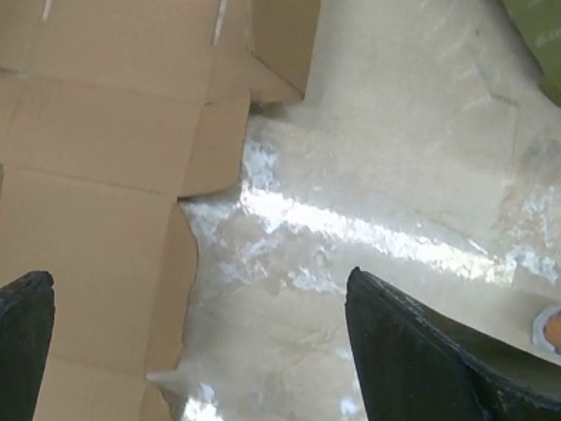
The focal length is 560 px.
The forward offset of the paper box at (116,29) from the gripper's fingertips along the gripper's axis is 8.5 inches.
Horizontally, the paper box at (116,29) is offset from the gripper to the left.
